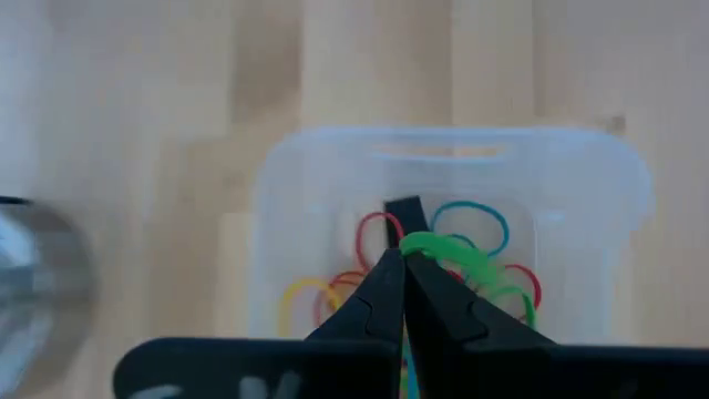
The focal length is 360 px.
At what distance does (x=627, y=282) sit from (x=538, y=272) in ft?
0.152

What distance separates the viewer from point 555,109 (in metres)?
0.208

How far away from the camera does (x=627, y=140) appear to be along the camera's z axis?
20.0 cm

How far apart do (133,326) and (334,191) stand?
153 mm

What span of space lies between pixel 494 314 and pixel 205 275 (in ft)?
0.652

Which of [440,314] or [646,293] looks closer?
[440,314]

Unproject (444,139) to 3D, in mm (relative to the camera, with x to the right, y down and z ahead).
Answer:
(52, -39, 214)

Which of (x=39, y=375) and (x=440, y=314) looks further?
(x=39, y=375)

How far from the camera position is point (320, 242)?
0.215 m

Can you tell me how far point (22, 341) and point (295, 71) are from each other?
0.220m

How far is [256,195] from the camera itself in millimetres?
225

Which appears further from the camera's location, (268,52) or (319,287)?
(268,52)

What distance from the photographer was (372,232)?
20.9 cm

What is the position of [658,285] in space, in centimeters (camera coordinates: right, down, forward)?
(16.0, 4.3, 18.9)

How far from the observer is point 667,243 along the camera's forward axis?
0.626ft

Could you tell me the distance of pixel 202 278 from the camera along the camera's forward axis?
0.222 metres

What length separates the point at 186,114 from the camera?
0.781 feet

